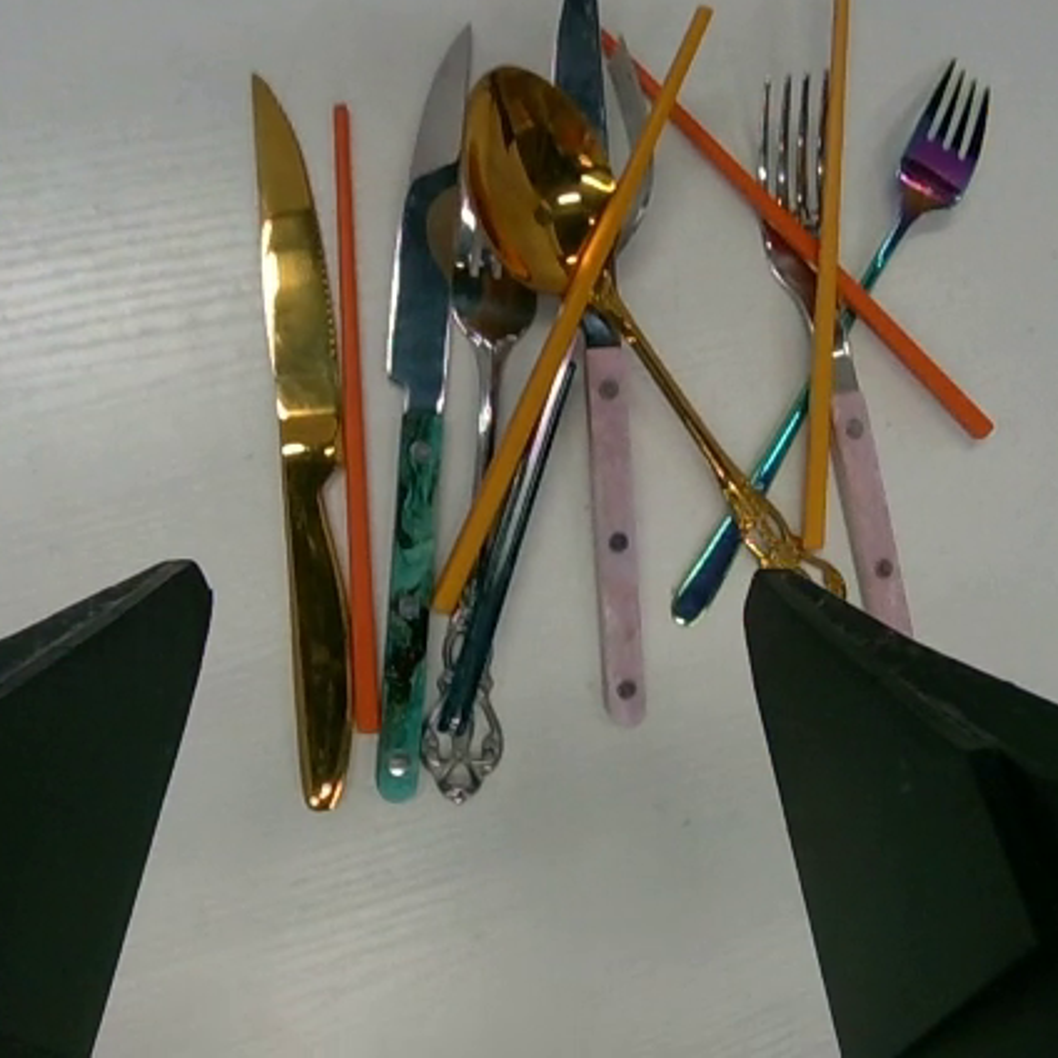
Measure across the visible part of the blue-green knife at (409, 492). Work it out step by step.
Physical size ≈ 22.1 cm
Edge pixels: (388, 799), (438, 70)
Apparent size = √((438 − 388)² + (799 − 70)²) = 731 px
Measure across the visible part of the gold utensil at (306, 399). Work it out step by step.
Physical size ≈ 20.6 cm
Edge pixels: (284, 111), (338, 802)
Apparent size = √((338 − 284)² + (802 − 111)²) = 693 px
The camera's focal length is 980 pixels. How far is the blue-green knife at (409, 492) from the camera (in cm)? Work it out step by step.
Distance from the camera = focal length × physical size / apparent size = 980 × 22.1 / 731 = 29.6 cm
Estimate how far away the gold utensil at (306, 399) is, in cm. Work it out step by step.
Distance from the camera = focal length × physical size / apparent size = 980 × 20.6 / 693 = 29.1 cm
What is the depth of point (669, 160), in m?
0.311
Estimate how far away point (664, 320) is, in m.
0.309
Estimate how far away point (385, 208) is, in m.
0.295
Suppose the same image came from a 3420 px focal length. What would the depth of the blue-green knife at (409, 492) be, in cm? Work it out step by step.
Distance from the camera = focal length × physical size / apparent size = 3420 × 22.1 / 731 = 103.4 cm
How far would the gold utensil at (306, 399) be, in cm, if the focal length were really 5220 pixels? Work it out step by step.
Distance from the camera = focal length × physical size / apparent size = 5220 × 20.6 / 693 = 155.2 cm
